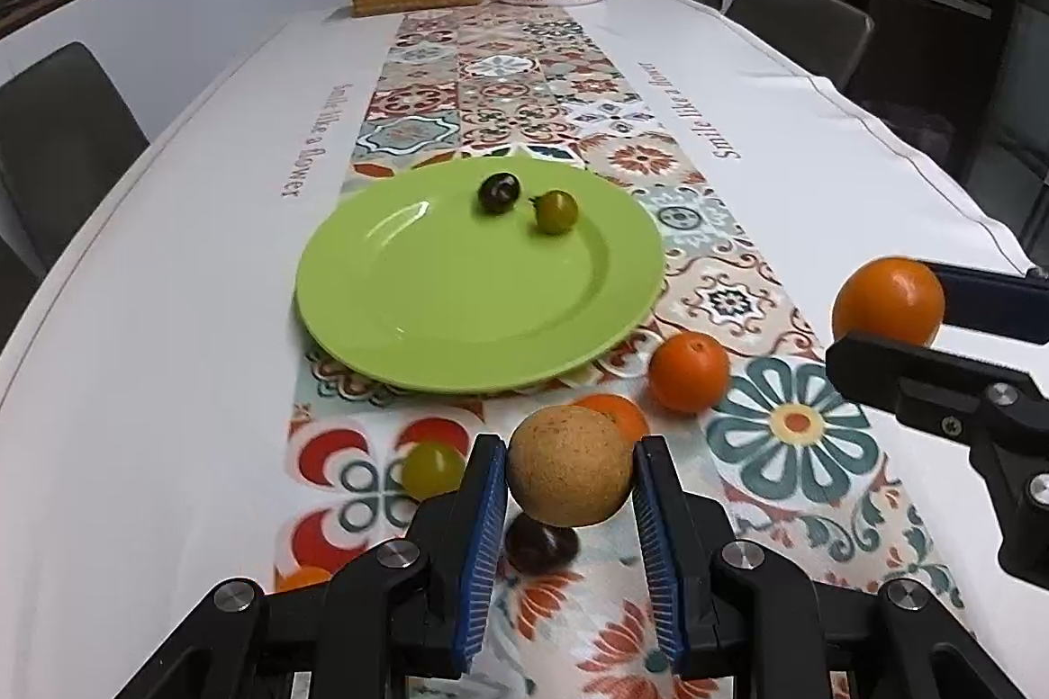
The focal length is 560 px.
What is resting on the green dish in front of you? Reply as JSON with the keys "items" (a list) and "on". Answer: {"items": ["dark round fruit", "greenish-brown round fruit"], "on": "green plate"}
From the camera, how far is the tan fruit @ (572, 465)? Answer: 109 millimetres
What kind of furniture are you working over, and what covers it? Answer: A table with a white, patterned tablecloth
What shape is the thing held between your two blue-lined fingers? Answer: Round, like a ball
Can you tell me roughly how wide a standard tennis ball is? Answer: About 6.7 cm
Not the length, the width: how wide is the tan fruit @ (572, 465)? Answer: 26 millimetres
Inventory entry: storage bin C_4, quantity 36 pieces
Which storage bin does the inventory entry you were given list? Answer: C_4
